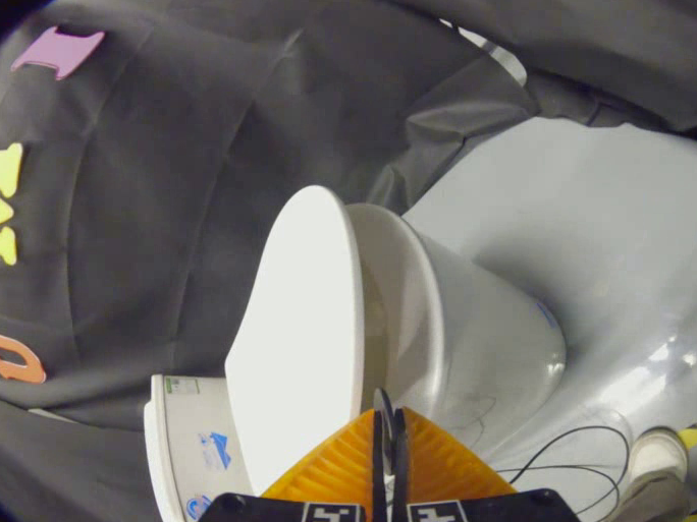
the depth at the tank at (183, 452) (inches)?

15.5 inches.

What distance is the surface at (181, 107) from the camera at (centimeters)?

63.9 centimeters.

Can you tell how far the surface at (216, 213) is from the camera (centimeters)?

86.3 centimeters.

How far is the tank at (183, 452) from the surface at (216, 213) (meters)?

0.692 meters.

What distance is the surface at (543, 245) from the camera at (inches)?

23.1 inches.

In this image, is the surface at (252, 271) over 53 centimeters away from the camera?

Yes.

